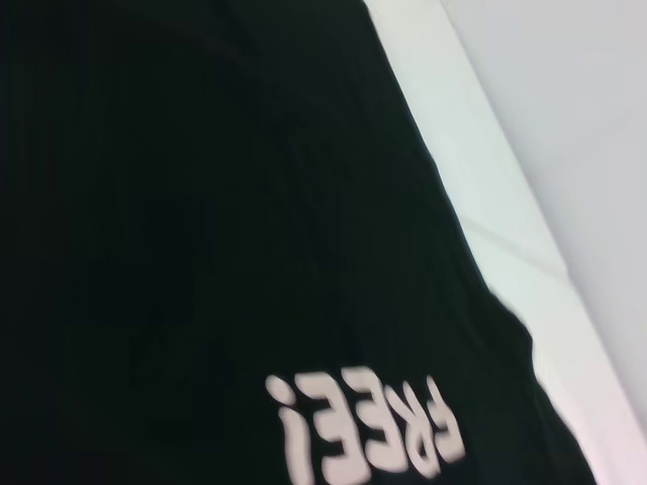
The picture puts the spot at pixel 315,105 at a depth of 47 centimeters.
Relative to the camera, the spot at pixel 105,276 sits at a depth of 23 centimeters.
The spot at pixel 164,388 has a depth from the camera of 23 centimeters.
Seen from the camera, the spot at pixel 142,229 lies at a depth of 26 centimeters.
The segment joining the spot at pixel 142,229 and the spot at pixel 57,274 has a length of 5 centimeters.
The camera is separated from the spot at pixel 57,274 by 22 centimeters.
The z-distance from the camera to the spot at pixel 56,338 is 20 centimeters.
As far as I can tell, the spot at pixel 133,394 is 22 centimeters from the camera.
